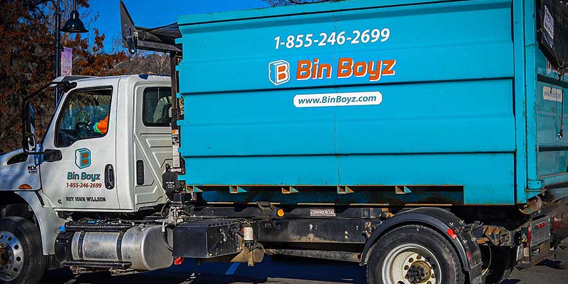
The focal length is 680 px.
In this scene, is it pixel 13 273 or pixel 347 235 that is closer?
pixel 347 235

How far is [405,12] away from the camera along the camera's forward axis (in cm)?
677

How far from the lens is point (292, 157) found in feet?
23.3

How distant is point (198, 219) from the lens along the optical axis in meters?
7.85

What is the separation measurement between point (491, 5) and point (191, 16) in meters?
3.19

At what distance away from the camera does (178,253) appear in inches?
299

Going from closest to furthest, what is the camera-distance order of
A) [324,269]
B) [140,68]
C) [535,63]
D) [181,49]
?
[535,63], [181,49], [324,269], [140,68]

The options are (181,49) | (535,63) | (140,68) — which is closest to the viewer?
(535,63)

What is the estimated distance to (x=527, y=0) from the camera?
636 centimetres

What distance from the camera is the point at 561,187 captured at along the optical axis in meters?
7.46

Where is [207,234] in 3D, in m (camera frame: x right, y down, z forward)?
(-0.83, 1.00, 7.32)

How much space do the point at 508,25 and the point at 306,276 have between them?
4.78 metres

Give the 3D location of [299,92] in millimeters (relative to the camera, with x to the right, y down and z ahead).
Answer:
(165, -516, 7071)

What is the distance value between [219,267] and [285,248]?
3.12 meters

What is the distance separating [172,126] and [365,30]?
2.56 metres

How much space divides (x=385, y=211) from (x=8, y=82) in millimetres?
23638

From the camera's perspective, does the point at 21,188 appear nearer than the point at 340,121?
No

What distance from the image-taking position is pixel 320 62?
7002 mm

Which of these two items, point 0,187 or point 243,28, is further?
point 0,187

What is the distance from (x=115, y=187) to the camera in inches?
321

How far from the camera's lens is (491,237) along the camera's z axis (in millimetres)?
6630

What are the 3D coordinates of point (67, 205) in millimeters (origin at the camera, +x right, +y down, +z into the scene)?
(-2735, 804, 8560)

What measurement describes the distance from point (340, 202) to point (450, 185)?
1203 millimetres
